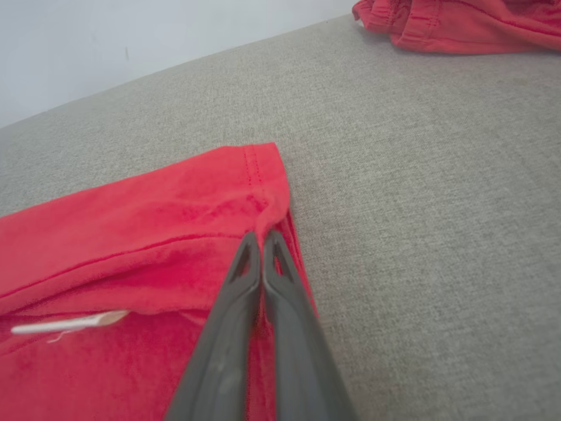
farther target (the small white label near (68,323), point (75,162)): point (75,162)
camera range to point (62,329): 11 centimetres
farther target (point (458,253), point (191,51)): point (191,51)
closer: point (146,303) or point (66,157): point (146,303)
